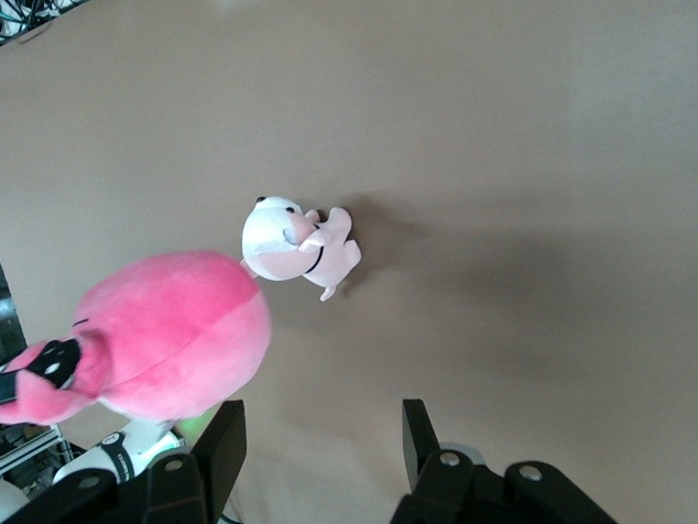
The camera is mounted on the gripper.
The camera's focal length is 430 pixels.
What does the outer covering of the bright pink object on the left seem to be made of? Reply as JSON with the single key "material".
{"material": "soft plush fabric"}
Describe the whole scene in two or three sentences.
A small whitish-pink stuffed animal lies on a plain greyish-beige surface, casting a soft shadow to its right. A larger, bright pink plush is at the left, where a black gripper is touching it. More dark gripper parts reach in from the bottom edge, and some wires show in the top left corner.
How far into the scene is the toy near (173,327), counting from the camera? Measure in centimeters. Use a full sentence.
The distance between the camera and the toy near (173,327) comes out to 36.2 cm.
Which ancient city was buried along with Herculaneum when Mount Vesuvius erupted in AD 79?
Pompeii was buried along with Herculaneum in that eruption.
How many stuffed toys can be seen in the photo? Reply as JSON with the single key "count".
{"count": 2}
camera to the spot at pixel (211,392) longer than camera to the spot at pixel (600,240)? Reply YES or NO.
NO
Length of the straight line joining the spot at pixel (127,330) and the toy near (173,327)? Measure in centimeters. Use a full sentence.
Going straight from the spot at pixel (127,330) to the toy near (173,327) covers 3.6 cm.
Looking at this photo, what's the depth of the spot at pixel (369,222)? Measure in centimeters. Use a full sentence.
The depth of the spot at pixel (369,222) is 64.7 cm.
